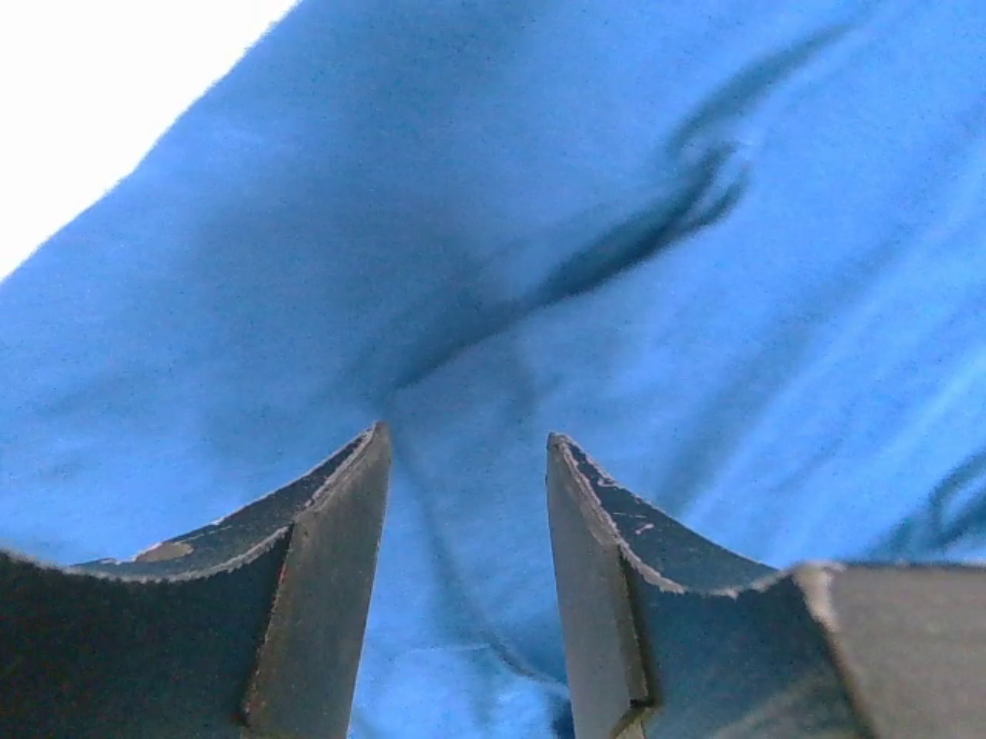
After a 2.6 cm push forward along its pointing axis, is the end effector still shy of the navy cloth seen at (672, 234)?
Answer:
yes
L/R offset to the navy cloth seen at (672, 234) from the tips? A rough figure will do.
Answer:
right: 6 cm
